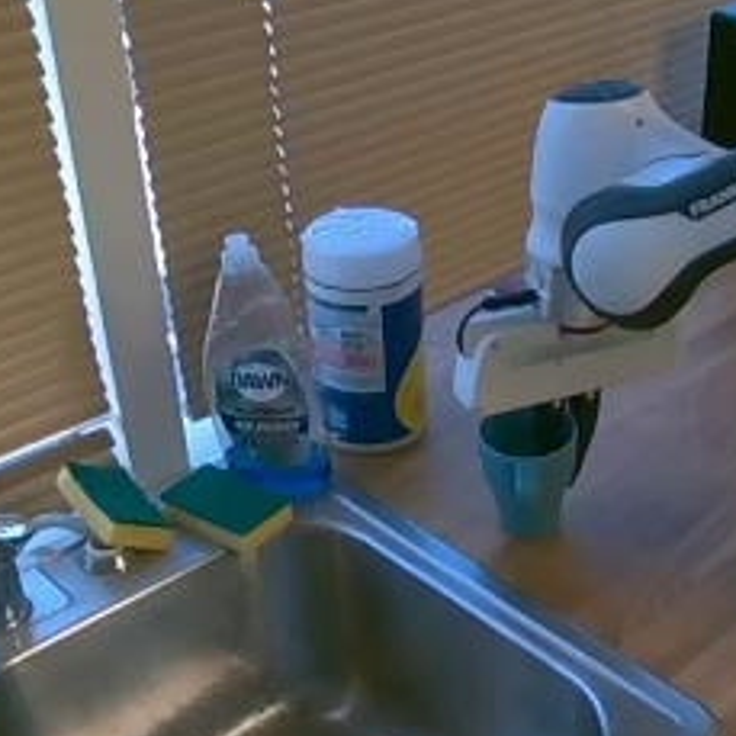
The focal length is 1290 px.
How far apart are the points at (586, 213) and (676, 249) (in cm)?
6.8
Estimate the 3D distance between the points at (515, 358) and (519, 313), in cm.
3.5
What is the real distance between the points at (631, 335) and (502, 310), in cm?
12.3
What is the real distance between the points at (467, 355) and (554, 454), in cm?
13.8
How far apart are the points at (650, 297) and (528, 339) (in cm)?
17.7
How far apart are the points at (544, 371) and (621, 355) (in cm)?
7.4
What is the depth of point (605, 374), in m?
1.063
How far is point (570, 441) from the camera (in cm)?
109.5
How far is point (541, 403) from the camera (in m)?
1.055
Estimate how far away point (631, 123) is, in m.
0.923
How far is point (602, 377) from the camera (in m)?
1.063
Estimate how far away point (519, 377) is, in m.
1.020
